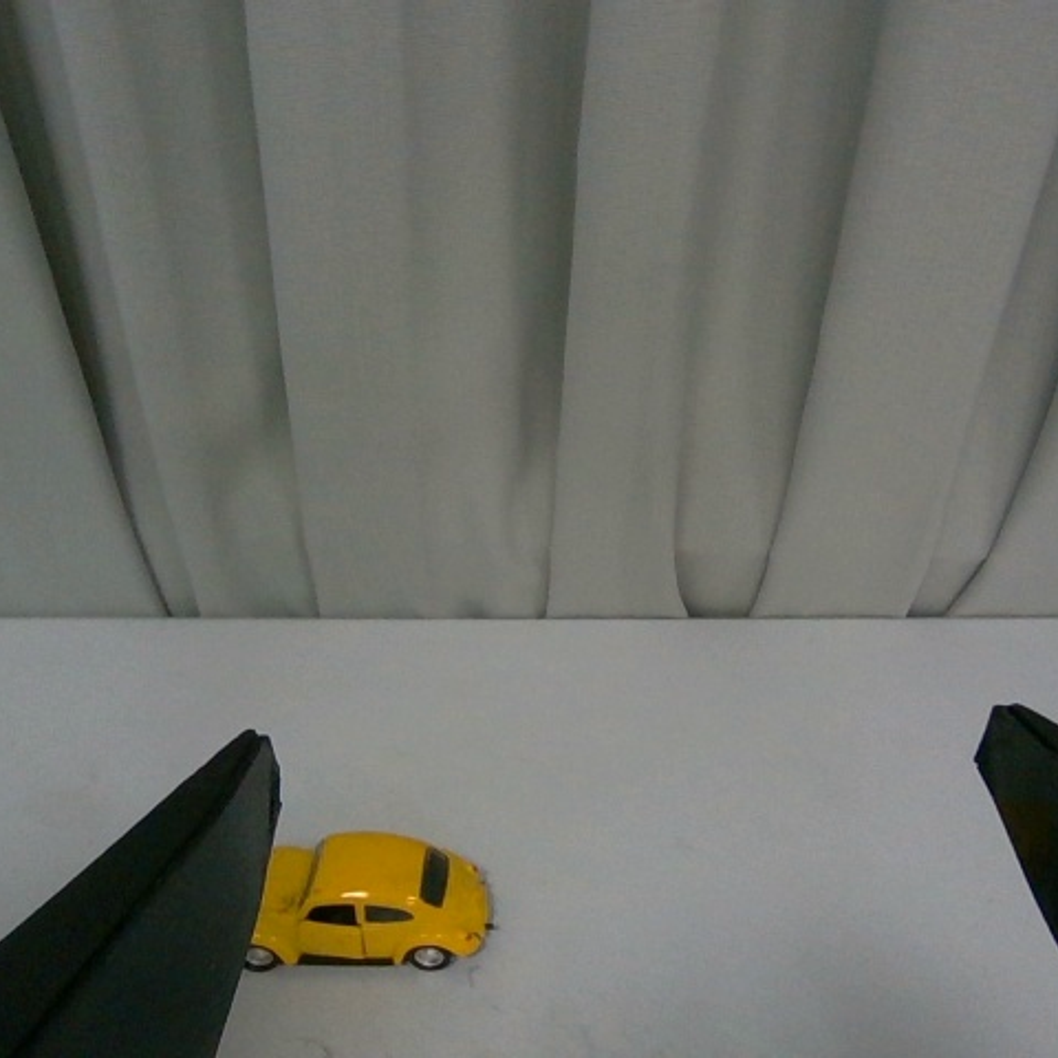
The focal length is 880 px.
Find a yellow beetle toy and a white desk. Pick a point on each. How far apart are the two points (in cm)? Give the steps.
Yellow beetle toy: at (369, 900), depth ≈ 33.9 cm
White desk: at (807, 730), depth ≈ 49.2 cm
Difference in the image plane ≈ 22.2 cm
Depth difference = 49.2 - 33.9 = 15.3 cm
Total distance = √(difference in the image plane² + depth difference²) = √(22.2² + 15.3²) = 27.0 cm
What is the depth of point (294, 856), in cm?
37.0
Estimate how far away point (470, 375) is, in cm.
47.2
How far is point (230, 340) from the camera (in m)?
0.471
